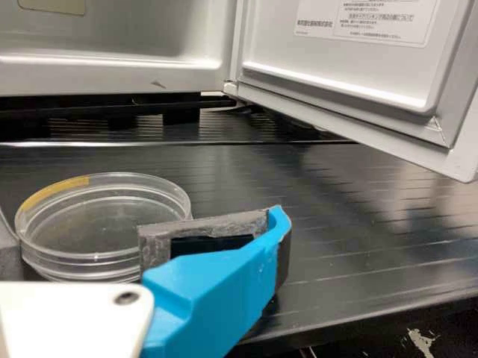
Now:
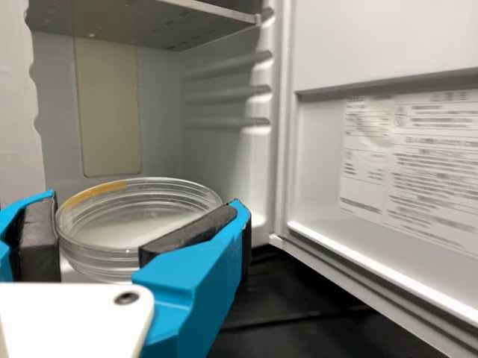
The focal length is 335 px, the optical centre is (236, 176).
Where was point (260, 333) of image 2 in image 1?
[211, 149]
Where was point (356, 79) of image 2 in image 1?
out of view
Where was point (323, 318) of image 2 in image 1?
[268, 144]
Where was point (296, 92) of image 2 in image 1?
out of view
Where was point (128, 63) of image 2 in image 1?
out of view
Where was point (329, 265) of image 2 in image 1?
[279, 96]
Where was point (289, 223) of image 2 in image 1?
[245, 63]
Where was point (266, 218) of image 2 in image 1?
[222, 63]
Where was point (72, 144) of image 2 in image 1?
out of view
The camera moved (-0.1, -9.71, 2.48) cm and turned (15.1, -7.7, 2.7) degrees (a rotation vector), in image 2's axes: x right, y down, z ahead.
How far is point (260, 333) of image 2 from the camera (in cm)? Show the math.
Match in image 1: (211, 149)
Lens distortion: small
Without the rotation = (211, 149) rotated by (-15.1, 7.7, -2.7) degrees = (257, 238)
Disparity in y = 238 - 333 = -95 px
Pixels from centre = 238 - 176 = 62 px
Depth = (focal length × move down - pixels from centre × move ahead) / disparity = (335 × (-9.71) - 62 × 2.48) / (-95) = (-3252.85 - 153.76) / (-95) = -3406.61 / (-95) = 35.9 cm
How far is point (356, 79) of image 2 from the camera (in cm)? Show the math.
Match in image 1: out of view, so can't triangulate
Depth ≈ 32.8 cm
